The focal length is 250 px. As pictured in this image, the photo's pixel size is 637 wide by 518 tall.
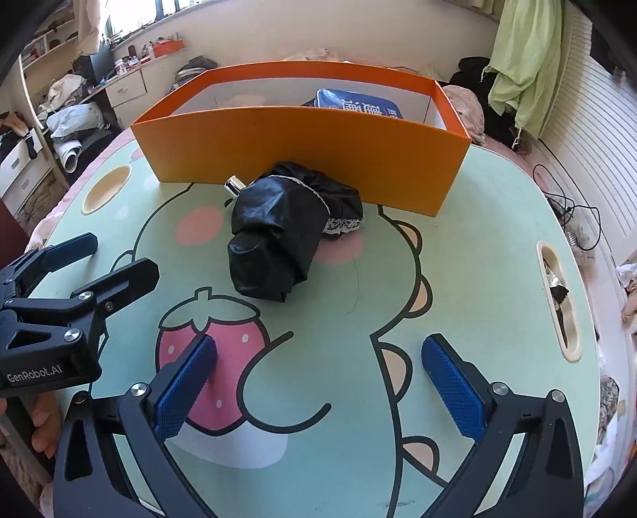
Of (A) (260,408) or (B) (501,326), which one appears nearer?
(A) (260,408)

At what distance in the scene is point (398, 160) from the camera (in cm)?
12.6

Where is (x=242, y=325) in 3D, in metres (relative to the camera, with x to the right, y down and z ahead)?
(-0.038, 0.029, 0.118)

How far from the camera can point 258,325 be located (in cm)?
11.8

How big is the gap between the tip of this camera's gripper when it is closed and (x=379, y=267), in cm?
5.1

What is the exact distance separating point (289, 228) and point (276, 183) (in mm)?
24

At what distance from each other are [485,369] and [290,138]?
0.174 metres

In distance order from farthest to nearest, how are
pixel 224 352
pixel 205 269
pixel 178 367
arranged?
pixel 205 269 → pixel 224 352 → pixel 178 367

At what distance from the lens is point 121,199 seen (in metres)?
0.172

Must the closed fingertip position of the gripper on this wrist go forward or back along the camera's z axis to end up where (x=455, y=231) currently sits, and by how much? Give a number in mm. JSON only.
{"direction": "forward", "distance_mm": 29}

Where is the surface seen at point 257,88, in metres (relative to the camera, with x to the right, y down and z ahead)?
(-0.064, -0.188, 0.201)

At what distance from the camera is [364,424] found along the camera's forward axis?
0.094 meters

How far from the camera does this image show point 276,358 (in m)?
0.110

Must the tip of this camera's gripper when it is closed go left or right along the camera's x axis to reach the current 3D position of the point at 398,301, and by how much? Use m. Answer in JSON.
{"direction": "right", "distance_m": 0.043}

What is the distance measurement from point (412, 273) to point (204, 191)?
0.162 meters

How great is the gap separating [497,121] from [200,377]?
1.106m

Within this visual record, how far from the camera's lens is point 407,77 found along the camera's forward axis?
0.544ft

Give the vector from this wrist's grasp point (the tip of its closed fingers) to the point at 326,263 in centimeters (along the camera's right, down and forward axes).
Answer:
(0.4, -3.9, 1.0)

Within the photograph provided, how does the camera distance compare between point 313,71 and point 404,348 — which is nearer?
point 404,348

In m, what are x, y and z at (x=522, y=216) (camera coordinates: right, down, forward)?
(0.204, -0.051, 0.177)

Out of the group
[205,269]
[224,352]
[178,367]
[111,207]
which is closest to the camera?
[178,367]

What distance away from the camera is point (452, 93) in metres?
0.640

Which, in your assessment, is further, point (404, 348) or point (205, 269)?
point (205, 269)

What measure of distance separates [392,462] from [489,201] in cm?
22.0

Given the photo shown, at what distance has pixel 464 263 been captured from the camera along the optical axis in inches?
5.64

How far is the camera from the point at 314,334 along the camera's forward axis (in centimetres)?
11.7

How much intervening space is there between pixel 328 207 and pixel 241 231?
0.052 meters
